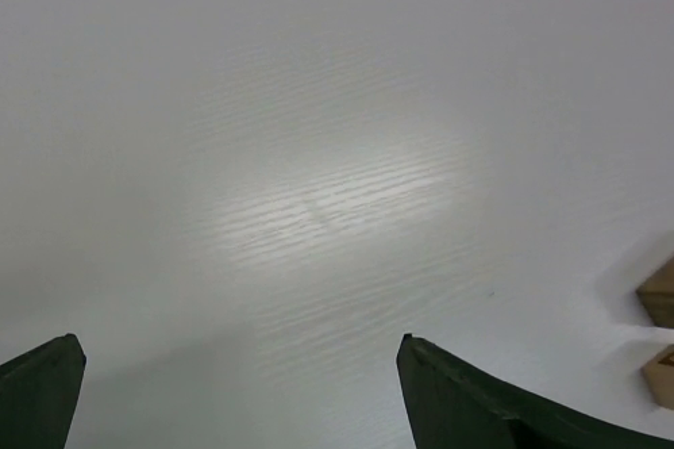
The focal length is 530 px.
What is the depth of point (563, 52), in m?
0.31
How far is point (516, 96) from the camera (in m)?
0.30
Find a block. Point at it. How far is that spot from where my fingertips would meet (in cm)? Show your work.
Where the fingertips would meet: pixel (237, 350), depth ≈ 14.9 cm
Block: pixel (666, 372), depth ≈ 31.0 cm
Forward = object depth - fingertip depth = 31.0 - 14.9 = 16.1 cm
Right of the fingertips ≈ 24.6 cm
Down from the fingertips ≈ 3.4 cm
Total distance = √(forward² + right² + down²) = √(16.1² + 24.6² + 3.4²) = 29.6 cm
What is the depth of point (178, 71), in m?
0.27
